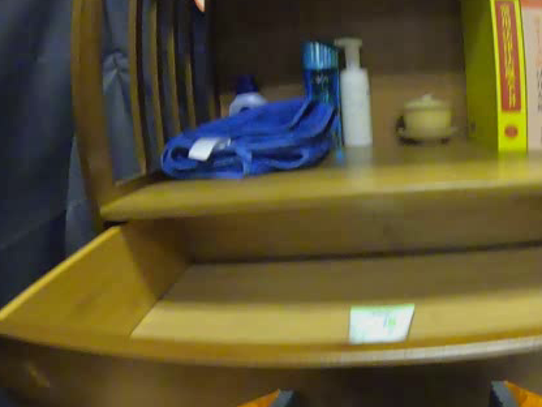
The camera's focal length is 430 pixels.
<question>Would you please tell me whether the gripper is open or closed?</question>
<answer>The gripper is open, with its two fingertips spread wide apart at the bottom of the view.</answer>
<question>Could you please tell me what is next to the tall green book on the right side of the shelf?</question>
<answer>The tall book on the right is actually yellow with a red panel on its spine, not green.</answer>
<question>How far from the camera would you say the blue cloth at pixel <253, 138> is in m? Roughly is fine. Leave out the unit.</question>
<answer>0.47</answer>
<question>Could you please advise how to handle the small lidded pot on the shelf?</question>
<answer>Gently, keeping it upright</answer>
